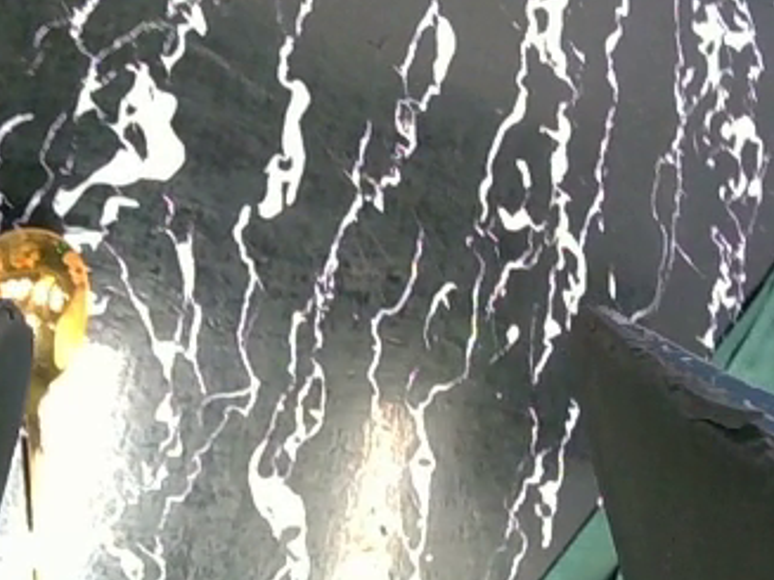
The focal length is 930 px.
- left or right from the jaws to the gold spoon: Left.
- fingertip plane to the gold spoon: 7.7 cm.
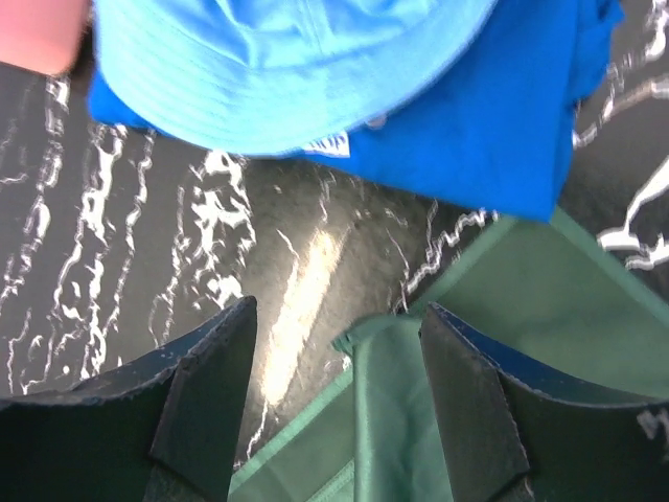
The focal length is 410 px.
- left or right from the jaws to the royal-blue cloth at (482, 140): Right.
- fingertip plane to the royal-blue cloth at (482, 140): 8.2 cm.
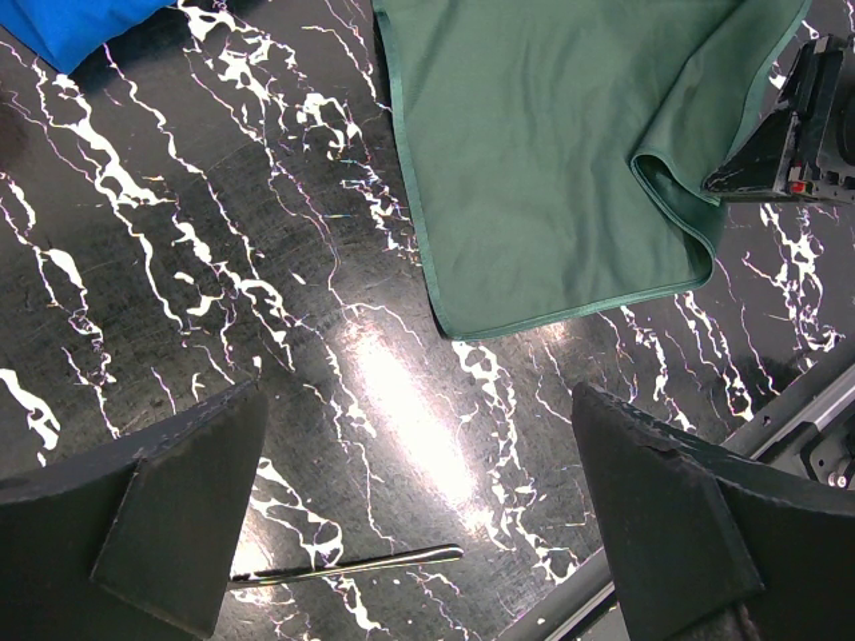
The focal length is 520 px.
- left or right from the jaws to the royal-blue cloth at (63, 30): Left.
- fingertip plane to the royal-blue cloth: 21.9 cm.
